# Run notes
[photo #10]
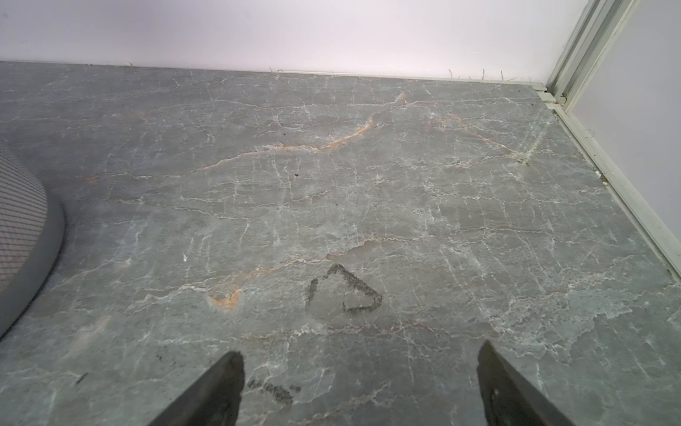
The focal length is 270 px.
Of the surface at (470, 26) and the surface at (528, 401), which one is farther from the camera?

surface at (470, 26)

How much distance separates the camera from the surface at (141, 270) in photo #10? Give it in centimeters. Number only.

19.9

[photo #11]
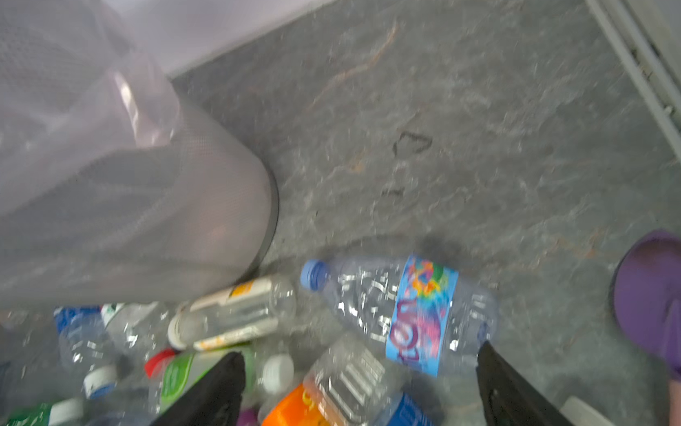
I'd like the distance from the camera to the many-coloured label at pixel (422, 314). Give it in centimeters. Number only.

21.3

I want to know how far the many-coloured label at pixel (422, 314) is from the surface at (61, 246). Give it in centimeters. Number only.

25.8

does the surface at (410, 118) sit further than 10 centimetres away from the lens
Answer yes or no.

yes

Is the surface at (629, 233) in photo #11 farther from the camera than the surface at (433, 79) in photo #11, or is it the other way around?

surface at (433, 79) in photo #11

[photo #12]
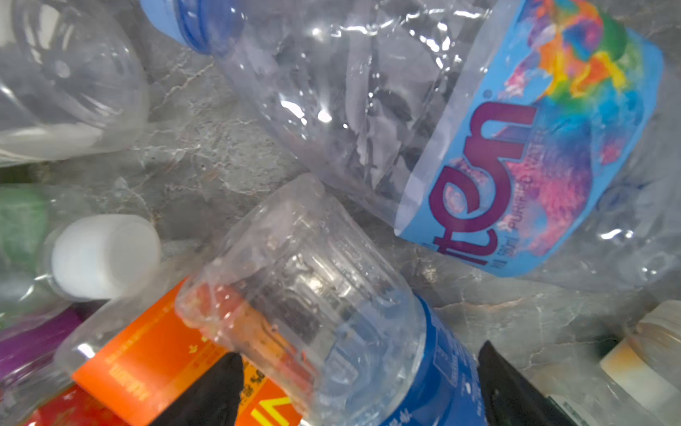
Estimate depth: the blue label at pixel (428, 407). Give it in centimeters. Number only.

9.3

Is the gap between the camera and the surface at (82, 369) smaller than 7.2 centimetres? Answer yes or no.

no

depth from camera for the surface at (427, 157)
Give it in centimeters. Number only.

8.7

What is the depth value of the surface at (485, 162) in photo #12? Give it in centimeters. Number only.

8.2

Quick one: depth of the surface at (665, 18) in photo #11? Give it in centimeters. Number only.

28.7

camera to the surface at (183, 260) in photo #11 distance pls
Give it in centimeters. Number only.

28.4

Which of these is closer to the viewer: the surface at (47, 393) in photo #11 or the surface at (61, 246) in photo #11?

surface at (61, 246) in photo #11

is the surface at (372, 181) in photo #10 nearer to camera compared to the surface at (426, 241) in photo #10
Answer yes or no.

no

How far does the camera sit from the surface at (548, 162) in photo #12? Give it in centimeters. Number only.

7.9

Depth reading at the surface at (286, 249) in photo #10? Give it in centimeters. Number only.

20.5

